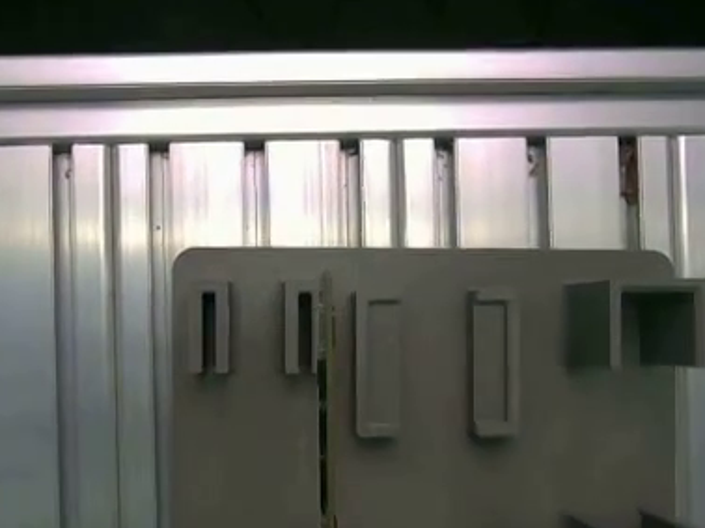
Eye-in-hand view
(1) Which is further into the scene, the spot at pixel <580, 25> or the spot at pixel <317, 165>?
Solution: the spot at pixel <580, 25>
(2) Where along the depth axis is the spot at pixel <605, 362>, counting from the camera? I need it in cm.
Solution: 28.1 centimeters
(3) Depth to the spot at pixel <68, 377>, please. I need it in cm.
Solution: 29.5 centimeters
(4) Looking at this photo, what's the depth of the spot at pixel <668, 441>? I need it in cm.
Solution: 31.4 centimeters
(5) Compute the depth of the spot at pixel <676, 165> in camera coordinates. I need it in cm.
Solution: 33.3 centimeters
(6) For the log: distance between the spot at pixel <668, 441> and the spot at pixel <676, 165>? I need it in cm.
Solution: 11.8 centimeters
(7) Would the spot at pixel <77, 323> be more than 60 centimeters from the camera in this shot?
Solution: nope
